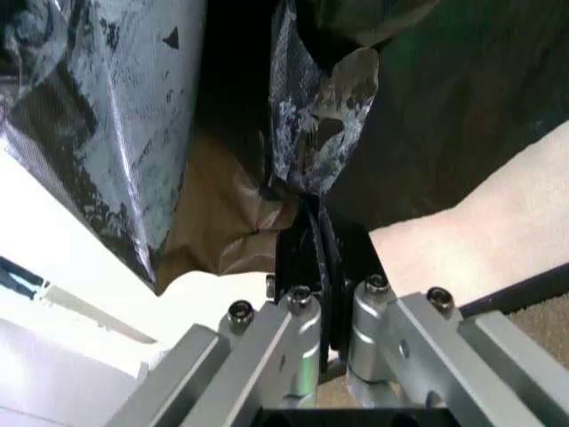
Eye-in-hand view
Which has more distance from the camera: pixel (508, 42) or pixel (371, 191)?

pixel (371, 191)

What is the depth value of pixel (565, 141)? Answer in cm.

28.8

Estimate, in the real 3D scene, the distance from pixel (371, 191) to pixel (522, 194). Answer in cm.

19.8

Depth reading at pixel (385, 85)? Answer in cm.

20.9

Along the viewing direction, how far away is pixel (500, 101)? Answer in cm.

20.9

